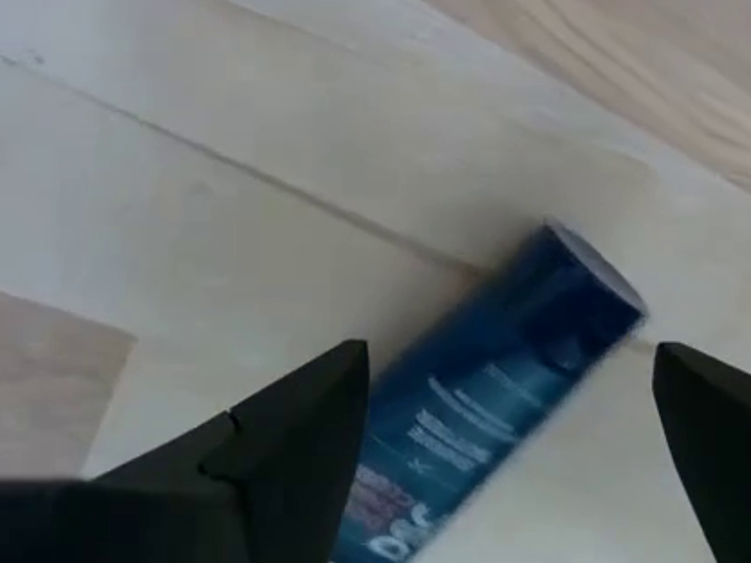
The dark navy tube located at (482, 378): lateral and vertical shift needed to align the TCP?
In its own frame, the gripper should go toward the dark navy tube located at (482, 378) by 0.5 cm to the left and 0.8 cm down.
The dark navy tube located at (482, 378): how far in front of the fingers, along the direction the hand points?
The axial distance from the jaws to the dark navy tube located at (482, 378) is 0.9 cm.
